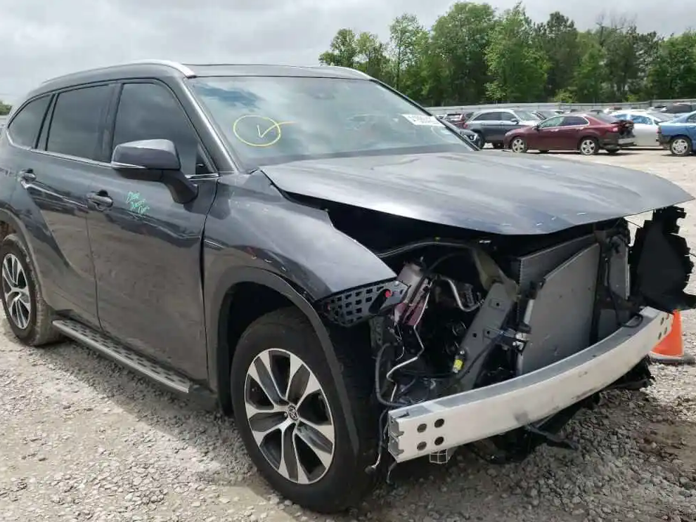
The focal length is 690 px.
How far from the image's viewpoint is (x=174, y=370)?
3532 mm

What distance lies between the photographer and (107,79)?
13.5ft

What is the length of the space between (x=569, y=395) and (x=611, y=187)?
0.94 metres

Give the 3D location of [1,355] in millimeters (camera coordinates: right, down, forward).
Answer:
(-2509, 681, 4980)

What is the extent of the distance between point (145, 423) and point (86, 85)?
6.98 ft

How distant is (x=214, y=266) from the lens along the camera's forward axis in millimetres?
3035

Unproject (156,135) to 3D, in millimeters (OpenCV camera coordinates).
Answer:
(-997, -651, 3594)

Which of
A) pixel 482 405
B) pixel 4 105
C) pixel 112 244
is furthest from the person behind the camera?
pixel 4 105

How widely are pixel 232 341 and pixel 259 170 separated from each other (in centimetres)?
80

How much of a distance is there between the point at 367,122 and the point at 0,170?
2941 millimetres

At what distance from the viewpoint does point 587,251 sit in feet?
9.52

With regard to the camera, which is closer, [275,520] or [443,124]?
[275,520]

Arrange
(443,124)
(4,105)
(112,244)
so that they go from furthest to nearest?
(4,105), (443,124), (112,244)

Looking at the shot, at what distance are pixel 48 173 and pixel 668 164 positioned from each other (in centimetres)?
1886

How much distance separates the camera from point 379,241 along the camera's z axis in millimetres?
2805

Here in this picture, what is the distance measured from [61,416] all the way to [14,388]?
64cm

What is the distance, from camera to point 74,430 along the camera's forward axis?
380 cm

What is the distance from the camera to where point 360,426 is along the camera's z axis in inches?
101

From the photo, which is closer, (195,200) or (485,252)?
(485,252)

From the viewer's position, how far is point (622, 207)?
2.72m

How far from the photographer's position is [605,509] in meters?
2.97

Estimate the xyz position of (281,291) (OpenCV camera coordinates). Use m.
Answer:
(-0.26, 0.12, 2.69)
